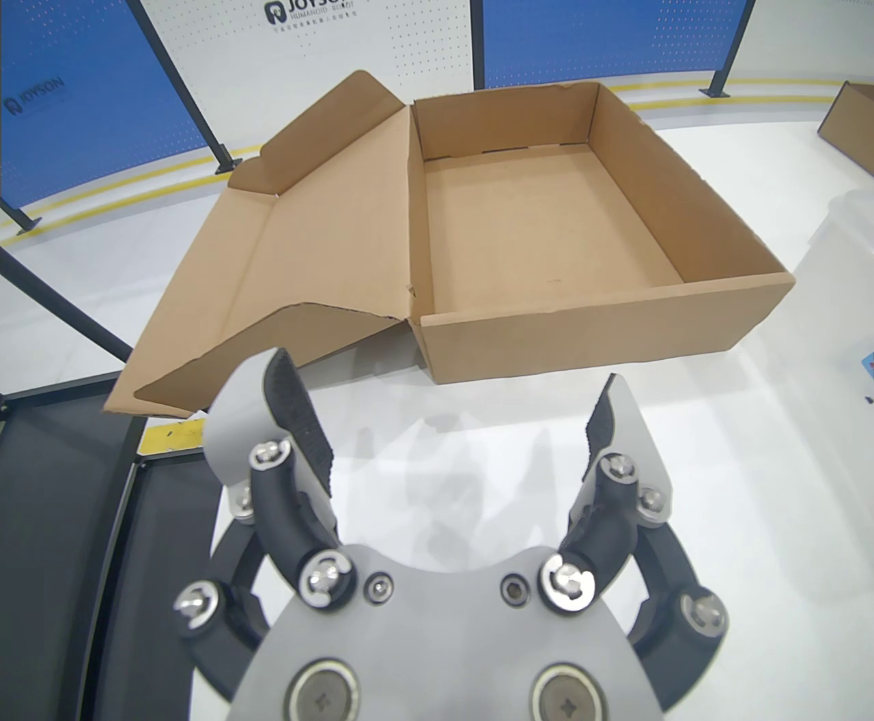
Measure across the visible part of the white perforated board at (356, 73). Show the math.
True span ≈ 129.0 cm
Endpoints: (181, 73), (472, 73)
Span in the image = 472 − 181 = 291 px
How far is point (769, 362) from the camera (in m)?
0.210
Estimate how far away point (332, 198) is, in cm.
31.5
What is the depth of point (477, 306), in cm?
26.6
